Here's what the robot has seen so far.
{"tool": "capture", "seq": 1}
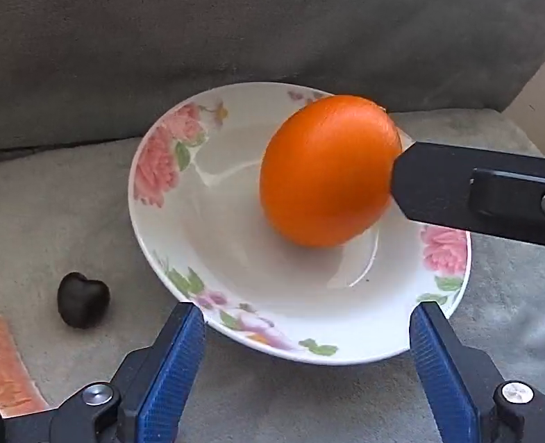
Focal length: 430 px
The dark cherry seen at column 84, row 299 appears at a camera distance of 16 cm.
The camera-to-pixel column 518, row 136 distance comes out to 35 cm.
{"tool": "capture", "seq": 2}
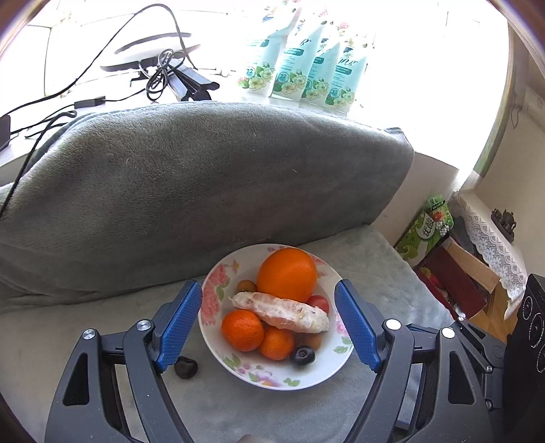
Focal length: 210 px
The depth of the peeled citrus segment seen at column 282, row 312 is 18 cm.
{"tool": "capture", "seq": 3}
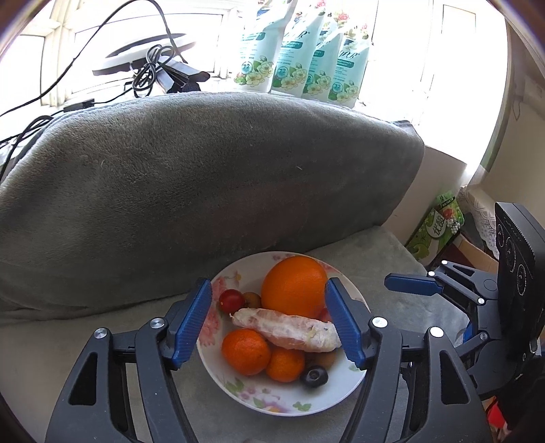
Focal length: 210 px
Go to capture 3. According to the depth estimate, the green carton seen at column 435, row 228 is 53 cm from the camera.
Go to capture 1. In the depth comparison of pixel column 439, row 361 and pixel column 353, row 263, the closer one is pixel column 439, row 361.
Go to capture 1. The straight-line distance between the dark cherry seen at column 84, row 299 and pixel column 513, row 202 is 16 cm.
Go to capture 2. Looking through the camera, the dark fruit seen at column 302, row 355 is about 17 cm away.
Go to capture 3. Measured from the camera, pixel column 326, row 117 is 16 cm away.
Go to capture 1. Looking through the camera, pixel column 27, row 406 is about 14 cm away.
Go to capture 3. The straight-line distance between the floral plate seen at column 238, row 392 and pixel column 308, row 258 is 14 cm.
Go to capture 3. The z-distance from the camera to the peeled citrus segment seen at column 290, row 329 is 15 cm.
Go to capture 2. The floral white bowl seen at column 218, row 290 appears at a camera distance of 22 cm.
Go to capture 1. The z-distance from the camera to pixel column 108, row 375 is 16 cm.
